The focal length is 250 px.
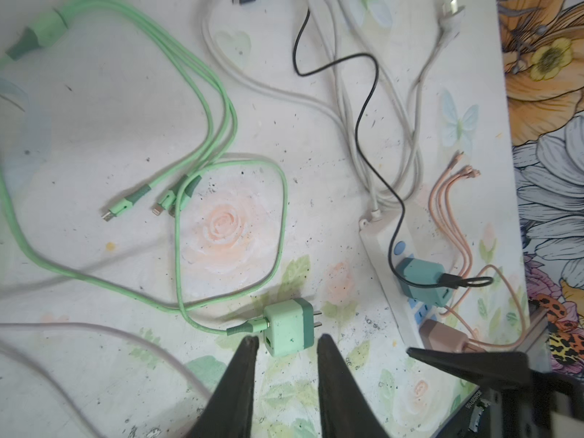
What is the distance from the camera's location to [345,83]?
289 mm

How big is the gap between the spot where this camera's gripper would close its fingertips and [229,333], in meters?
0.145

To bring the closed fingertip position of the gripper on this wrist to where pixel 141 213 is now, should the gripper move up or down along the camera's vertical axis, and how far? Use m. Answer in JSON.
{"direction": "up", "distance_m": 0.052}

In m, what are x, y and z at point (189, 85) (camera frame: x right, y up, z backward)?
(-0.090, 0.109, -0.210)

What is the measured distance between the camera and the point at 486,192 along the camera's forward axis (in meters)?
0.441

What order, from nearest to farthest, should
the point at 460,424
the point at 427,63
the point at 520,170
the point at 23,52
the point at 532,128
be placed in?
the point at 23,52, the point at 427,63, the point at 460,424, the point at 532,128, the point at 520,170

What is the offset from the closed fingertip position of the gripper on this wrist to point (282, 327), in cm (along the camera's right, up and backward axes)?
(-0.7, -4.6, -13.6)

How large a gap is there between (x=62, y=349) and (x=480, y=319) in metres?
0.567

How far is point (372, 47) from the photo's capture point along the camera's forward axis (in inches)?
11.84

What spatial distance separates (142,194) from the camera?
192 mm

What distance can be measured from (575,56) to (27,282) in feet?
2.599

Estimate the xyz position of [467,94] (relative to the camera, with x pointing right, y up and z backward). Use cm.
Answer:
(28.9, 19.3, -40.5)

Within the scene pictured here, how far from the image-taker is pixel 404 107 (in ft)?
1.046

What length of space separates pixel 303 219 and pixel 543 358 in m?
0.697

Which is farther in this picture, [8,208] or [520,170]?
[520,170]

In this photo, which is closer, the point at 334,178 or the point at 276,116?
the point at 276,116

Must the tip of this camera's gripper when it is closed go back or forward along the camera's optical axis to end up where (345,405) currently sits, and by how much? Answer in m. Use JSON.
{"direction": "back", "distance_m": 0.031}

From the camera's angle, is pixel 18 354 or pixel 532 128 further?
pixel 532 128

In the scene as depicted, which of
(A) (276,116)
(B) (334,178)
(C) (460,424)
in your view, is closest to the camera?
(A) (276,116)

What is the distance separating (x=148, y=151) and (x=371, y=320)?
1.000 ft

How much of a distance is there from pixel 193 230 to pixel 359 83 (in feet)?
0.822

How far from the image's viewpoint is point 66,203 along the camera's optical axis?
0.577 ft

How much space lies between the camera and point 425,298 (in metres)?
0.275

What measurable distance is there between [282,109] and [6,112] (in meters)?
0.207

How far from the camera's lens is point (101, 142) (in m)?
0.183

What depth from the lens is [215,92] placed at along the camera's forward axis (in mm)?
220

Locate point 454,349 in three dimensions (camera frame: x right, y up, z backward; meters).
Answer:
(0.181, -0.136, -0.282)
